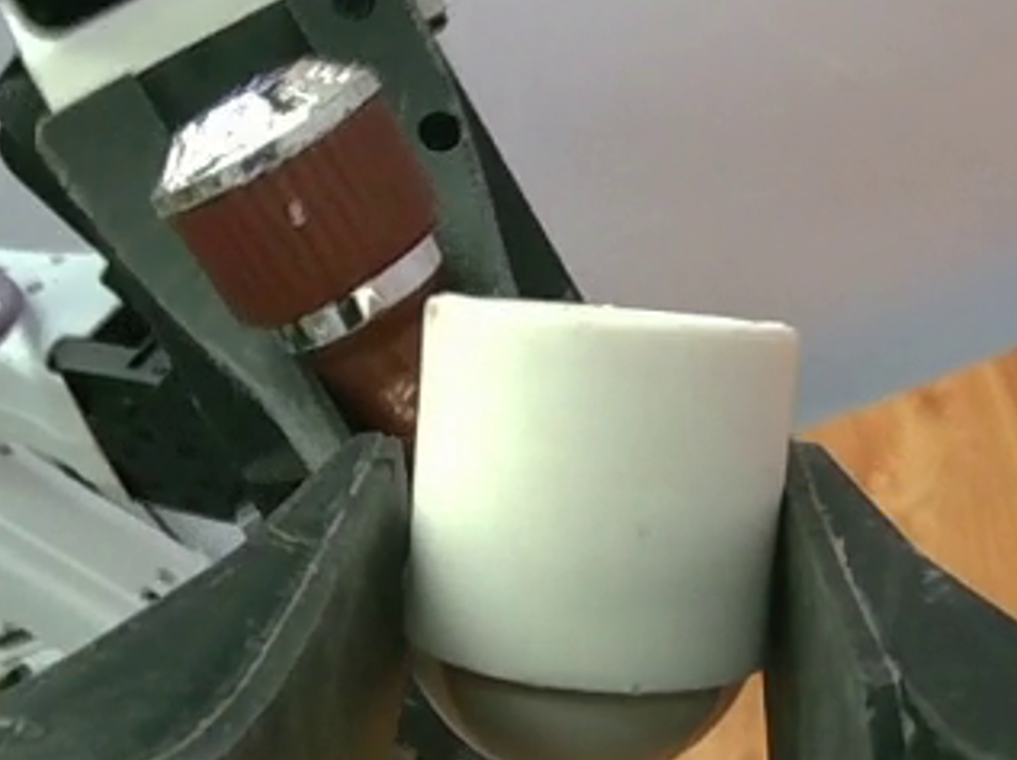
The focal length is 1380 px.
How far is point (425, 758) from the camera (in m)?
0.554
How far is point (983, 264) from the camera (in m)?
0.774
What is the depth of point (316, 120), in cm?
19.5
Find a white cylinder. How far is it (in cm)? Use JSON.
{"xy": [601, 408], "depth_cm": 10.8}
